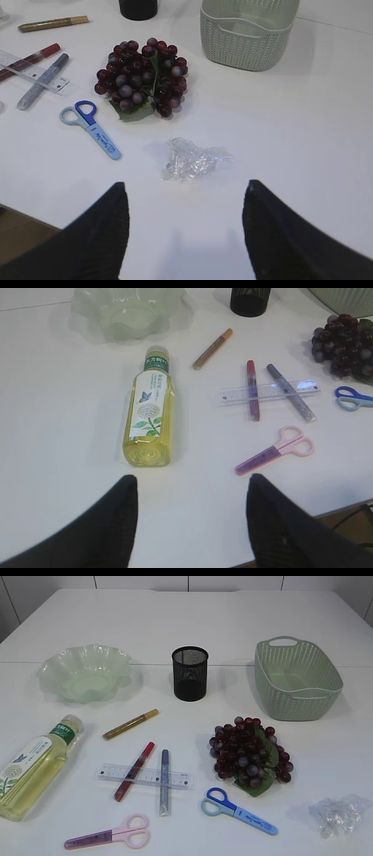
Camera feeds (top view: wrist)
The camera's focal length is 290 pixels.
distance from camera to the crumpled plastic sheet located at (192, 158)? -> Around 387 mm.
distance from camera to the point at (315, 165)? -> Around 394 mm.
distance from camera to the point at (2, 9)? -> Around 586 mm.
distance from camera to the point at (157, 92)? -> Around 433 mm.
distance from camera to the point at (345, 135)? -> Around 427 mm.
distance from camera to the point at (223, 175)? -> Around 378 mm.
